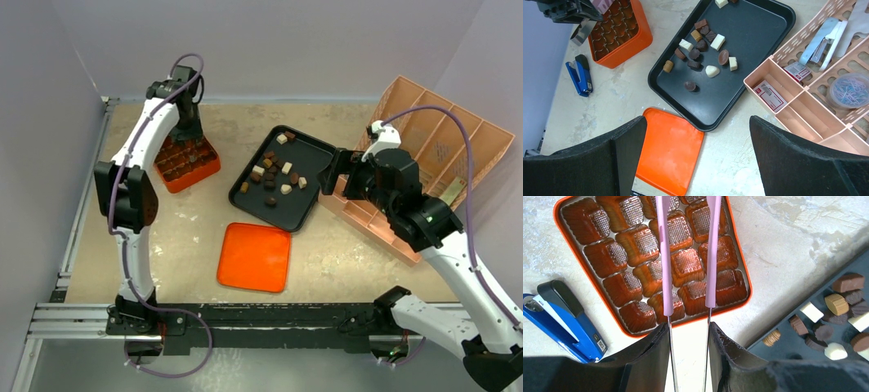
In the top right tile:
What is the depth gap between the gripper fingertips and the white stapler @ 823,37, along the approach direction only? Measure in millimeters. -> 231 mm
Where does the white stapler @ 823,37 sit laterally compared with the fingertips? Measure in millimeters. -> Right 245 mm
